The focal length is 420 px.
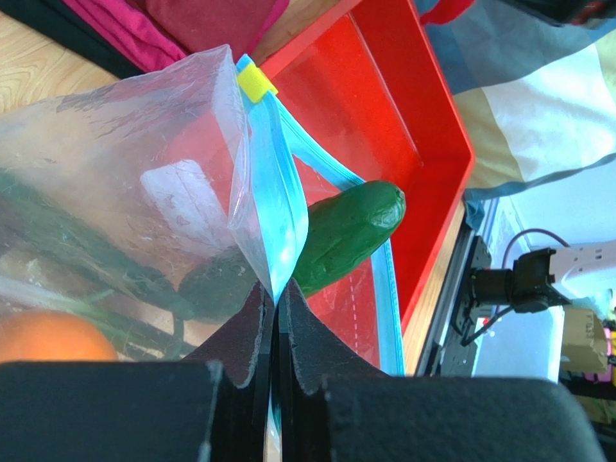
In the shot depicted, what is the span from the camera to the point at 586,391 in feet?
11.137

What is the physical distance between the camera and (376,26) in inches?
21.93

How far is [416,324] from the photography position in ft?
2.025

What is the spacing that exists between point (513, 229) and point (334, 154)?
2.038 feet

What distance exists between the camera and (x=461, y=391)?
0.108 feet

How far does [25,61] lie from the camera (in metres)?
0.267

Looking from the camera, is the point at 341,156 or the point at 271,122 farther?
the point at 341,156

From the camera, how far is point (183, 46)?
30.6 cm

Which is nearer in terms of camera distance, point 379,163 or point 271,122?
point 271,122

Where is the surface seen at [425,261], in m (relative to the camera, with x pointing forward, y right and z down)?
(0.493, 0.135, 0.035)

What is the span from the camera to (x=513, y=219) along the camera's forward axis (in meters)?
0.959

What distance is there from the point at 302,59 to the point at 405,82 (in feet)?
0.583

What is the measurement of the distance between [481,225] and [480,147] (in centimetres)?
18.6

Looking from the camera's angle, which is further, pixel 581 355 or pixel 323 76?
pixel 581 355

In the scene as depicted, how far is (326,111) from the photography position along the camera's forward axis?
1.650ft

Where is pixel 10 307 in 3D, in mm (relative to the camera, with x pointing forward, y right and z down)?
(225, -171, 44)

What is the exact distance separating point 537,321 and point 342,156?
78.2 centimetres
